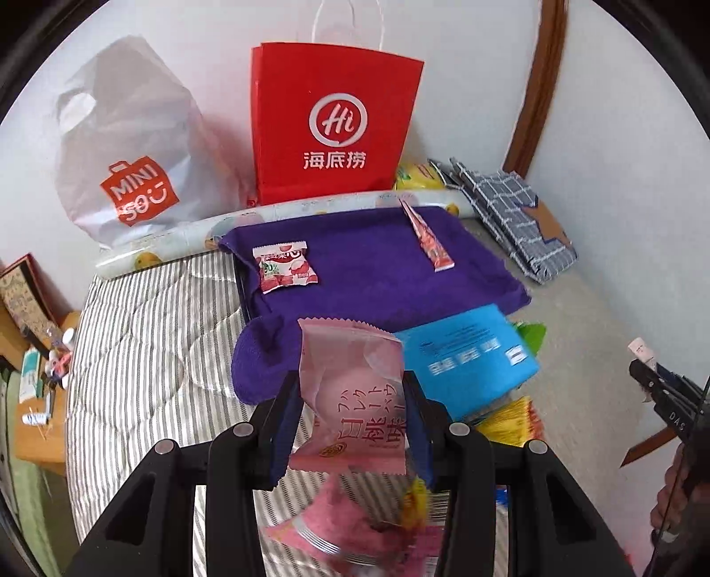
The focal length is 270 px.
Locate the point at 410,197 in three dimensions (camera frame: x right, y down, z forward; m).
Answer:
(0.097, -0.179, 0.409)

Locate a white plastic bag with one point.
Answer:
[129, 151]

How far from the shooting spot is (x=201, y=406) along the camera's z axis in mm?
205

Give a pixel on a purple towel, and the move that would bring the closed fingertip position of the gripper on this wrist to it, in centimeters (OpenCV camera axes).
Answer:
(364, 271), offset (1.8, -8.1, 20.3)

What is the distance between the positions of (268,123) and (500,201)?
0.46 m

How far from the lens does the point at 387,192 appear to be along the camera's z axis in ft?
1.32

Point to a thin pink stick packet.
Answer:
[428, 235]

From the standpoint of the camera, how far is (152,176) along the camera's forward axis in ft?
0.77

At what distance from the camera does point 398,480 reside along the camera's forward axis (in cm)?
18.6

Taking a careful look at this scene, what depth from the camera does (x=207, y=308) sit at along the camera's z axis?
0.900 feet

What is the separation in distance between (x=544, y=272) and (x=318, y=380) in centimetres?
44.0

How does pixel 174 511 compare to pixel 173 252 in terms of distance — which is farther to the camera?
pixel 173 252

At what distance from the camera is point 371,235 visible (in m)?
0.38

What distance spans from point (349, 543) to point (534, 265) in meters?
0.45

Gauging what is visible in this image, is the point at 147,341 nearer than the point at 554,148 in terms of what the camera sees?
Yes

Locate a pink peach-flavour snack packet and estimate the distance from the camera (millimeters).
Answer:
[355,391], 103 millimeters

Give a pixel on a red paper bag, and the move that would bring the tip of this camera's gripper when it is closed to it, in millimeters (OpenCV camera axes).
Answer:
(333, 129), offset (-23, -285, 192)

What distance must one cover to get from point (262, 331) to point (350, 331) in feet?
0.48

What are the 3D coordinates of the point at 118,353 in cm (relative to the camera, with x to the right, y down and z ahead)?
(-25.4, 5.0, 21.7)

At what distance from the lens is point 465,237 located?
0.38 m

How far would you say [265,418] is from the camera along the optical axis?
0.261ft

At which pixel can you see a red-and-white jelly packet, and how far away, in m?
[284, 269], 0.295 m

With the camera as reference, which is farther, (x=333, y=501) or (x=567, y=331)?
(x=567, y=331)
